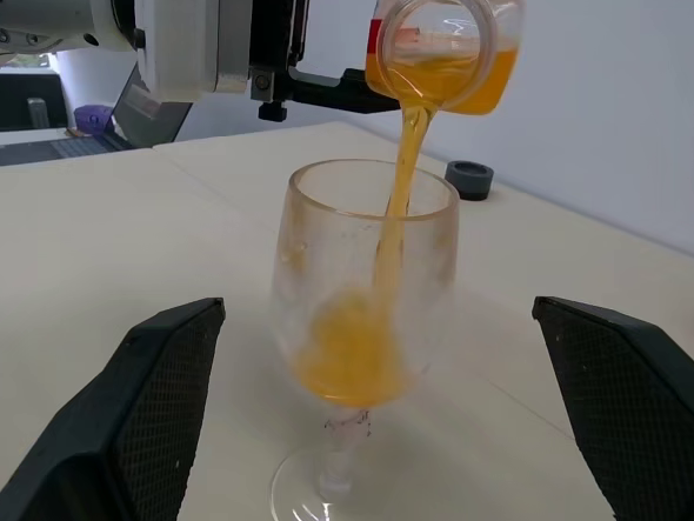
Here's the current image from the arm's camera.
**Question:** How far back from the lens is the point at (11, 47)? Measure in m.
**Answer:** Estimated at 0.202 metres.

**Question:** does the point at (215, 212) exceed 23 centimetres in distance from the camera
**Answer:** Yes.

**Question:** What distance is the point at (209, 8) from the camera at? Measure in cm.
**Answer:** It's roughly 14.5 centimetres from the lens.

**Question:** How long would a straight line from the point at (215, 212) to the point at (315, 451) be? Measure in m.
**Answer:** They're about 0.337 metres apart.

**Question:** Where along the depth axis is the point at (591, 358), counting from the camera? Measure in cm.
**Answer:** About 8.3 centimetres.

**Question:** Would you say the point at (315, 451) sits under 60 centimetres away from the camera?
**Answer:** Yes.

